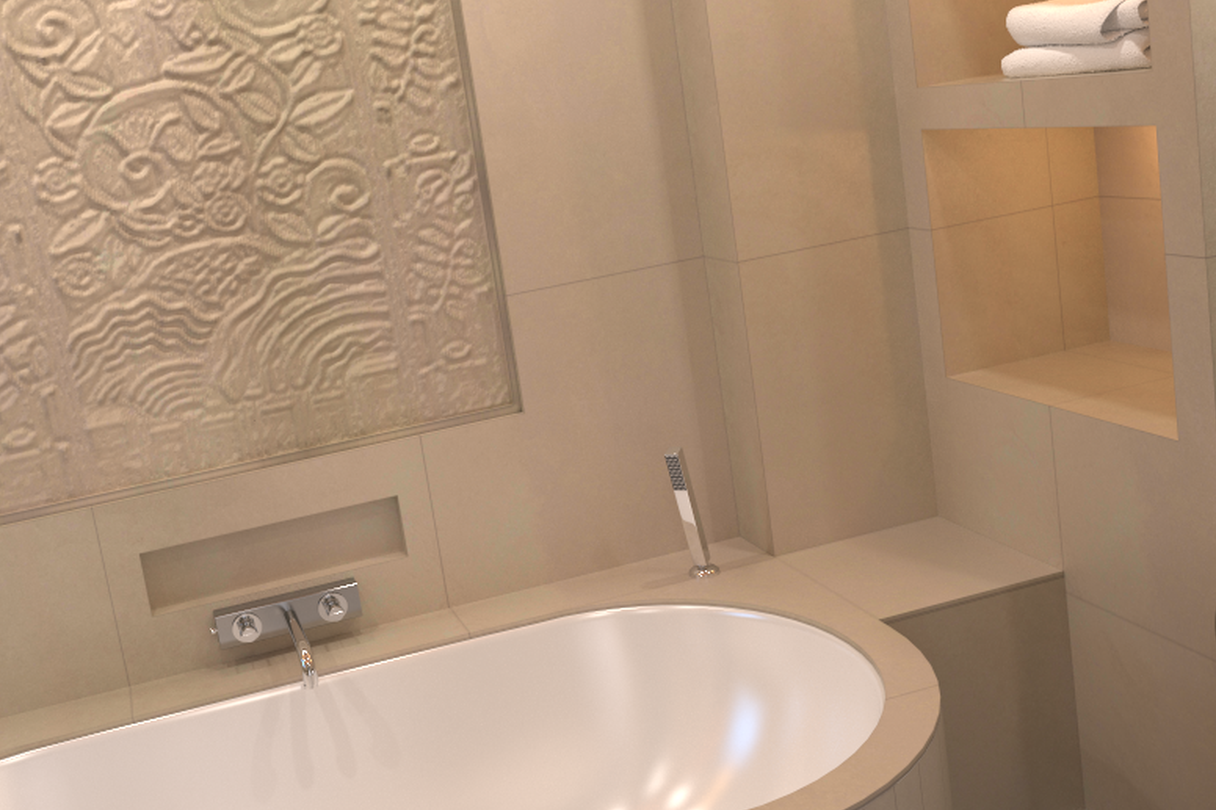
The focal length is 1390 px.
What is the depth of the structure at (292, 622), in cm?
259.1
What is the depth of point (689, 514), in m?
2.675
